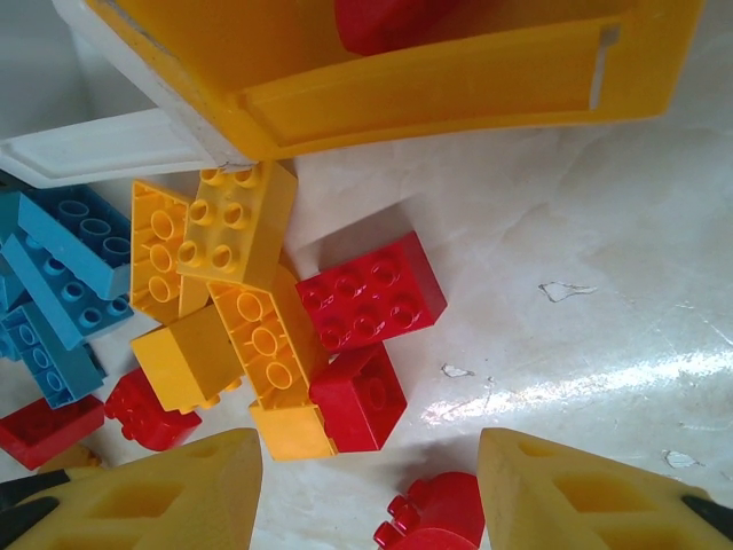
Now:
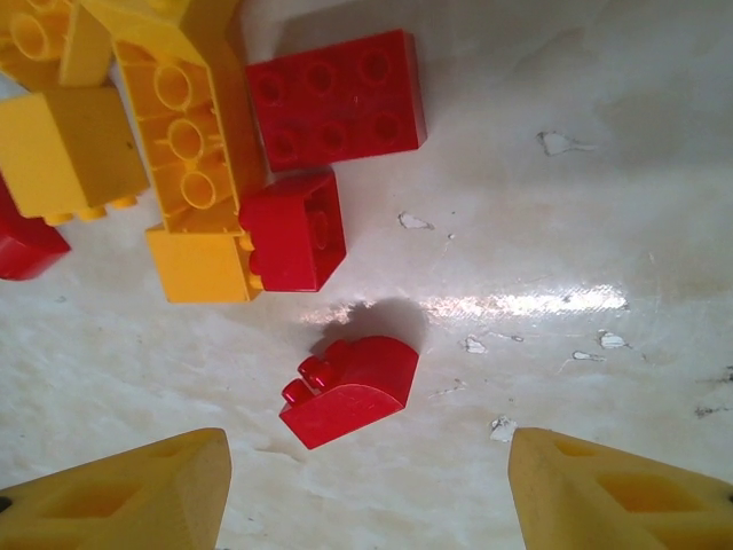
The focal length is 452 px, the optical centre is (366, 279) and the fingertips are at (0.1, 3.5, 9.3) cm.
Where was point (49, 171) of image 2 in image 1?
[178, 379]
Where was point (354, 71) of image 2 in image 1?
[369, 278]
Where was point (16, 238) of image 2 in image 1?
[164, 423]
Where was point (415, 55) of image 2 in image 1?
[420, 247]
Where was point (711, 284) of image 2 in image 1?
out of view
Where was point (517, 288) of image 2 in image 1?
[562, 416]
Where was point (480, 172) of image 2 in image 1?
[499, 324]
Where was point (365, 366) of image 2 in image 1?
[439, 506]
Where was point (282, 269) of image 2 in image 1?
[348, 433]
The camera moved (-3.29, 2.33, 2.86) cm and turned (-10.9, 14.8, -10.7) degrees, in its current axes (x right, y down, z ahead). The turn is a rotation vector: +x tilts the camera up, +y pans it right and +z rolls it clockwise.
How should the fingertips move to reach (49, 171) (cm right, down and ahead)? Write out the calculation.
Same point in image 1: (178, 379)
Lens distortion: small
Without the rotation = (178, 379) rotated by (10.9, -14.8, 10.7) degrees = (16, 247)
Parallax in y = 247 - 171 = 76 px
Pixels from centre = 247 - 279 = -32 px
Depth = (focal length × move down - pixels from centre × move ahead) / parallax = (452 × 2.33 - (-32) × 2.86) / 76 = (1053.16 - (-91.52)) / 76 = 1144.68 / 76 = 15.1 cm
Right of the camera ≈ -10.8 cm
Down from the camera ≈ -3.7 cm
From the fingertips = (right, down, depth) - fingertips = (-10.8, -3.7, 15.1) - (0.1, 3.5, 9.3) = (-10.9, -7.2, 5.8) cm
Between the fingers? no
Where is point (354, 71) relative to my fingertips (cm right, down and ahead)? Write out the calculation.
Same point in image 1: (369, 278)
Lens distortion: small
Without the rotation = (369, 278) rotated by (10.9, -14.8, 10.7) degrees = (258, 179)
Parallax in y = 179 - 71 = 108 px
Pixels from centre = 179 - 279 = -100 px
Depth = (focal length × move down - pixels from centre × move ahead) / parallax = (452 × 2.33 - (-100) × 2.86) / 108 = (1053.16 - (-286)) / 108 = 1339.16 / 108 = 12.4 cm
Right of the camera = (x - centre x) × depth / focal length = (354 - 366) × 12.4 / 452 = -0.3 cm
Down from the camera = (y - centre y) × depth / focal length = (71 - 279) × 12.4 / 452 = -5.7 cm
From the fingertips = (right, down, depth) - fingertips = (-0.3, -5.7, 12.4) - (0.1, 3.5, 9.3) = (-0.4, -9.2, 3.1) cm
Between the fingers? no
